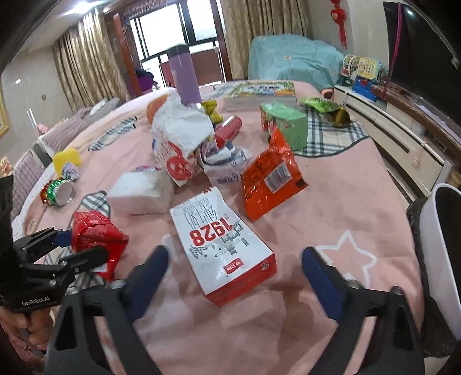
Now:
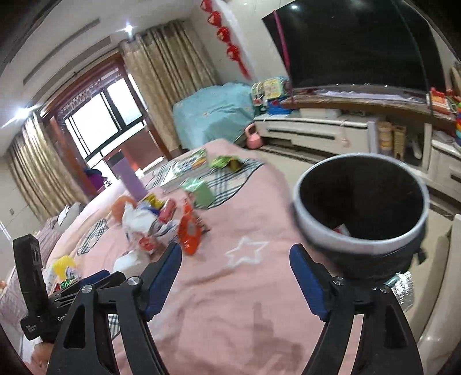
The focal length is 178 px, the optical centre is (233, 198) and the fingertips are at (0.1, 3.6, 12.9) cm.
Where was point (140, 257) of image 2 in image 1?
[160, 186]
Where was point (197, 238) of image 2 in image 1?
[276, 195]
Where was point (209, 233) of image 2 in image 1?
[298, 196]
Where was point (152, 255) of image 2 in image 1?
[182, 188]
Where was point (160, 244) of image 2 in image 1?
[204, 178]
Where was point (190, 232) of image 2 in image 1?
[271, 179]
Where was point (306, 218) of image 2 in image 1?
[438, 251]
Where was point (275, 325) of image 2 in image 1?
out of view
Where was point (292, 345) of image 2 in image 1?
out of view
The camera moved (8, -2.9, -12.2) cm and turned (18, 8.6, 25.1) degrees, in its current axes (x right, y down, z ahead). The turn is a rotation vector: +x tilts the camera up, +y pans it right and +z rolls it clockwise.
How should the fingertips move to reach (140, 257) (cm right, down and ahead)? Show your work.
Match in image 1: (160, 186)
Lens distortion: too large to triangulate
Depth by eye ≈ 27.8 cm
Right of the camera ≈ -16.9 cm
Down from the camera ≈ 10.6 cm
Offset = (right, down, depth) - fingertips = (-16.9, 10.6, 27.8) - (0.1, 3.6, 12.9) = (-17.0, 7.0, 14.9) cm
Would closing now pinch that exact spot? no
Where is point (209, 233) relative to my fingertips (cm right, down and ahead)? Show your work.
Match in image 1: (298, 196)
Lens distortion: small
With the camera's turn undone = (298, 196) rotated by (-18, -8.6, -25.1) degrees = (276, 229)
Shift in x = 276 - 209 = 67 px
Pixels from centre = 276 - 233 = 43 px
Depth = (focal length · move right - pixels from centre · move ahead) / shift = (178 · 8 - 43 · (-12.2)) / 67 = (1424 - (-524.6)) / 67 = 1948.6 / 67 = 29.1 cm
Right of the camera = (x - centre x) · depth / focal length = (209 - 233) · 29.1 / 178 = -3.9 cm
Down from the camera = (y - centre y) · depth / focal length = (233 - 198) · 29.1 / 178 = 5.7 cm
Offset = (right, down, depth) - fingertips = (-3.9, 5.7, 29.1) - (0.1, 3.6, 12.9) = (-4.0, 2.1, 16.2) cm
Would closing now pinch that exact spot? no
